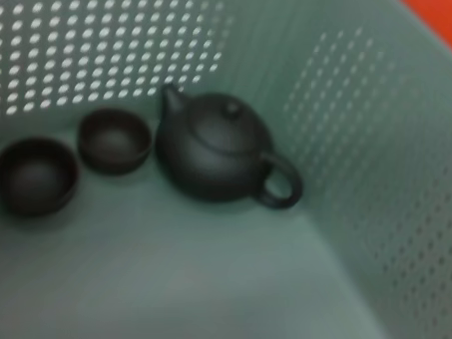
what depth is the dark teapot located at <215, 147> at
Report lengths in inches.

15.7

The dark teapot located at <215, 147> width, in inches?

3.7

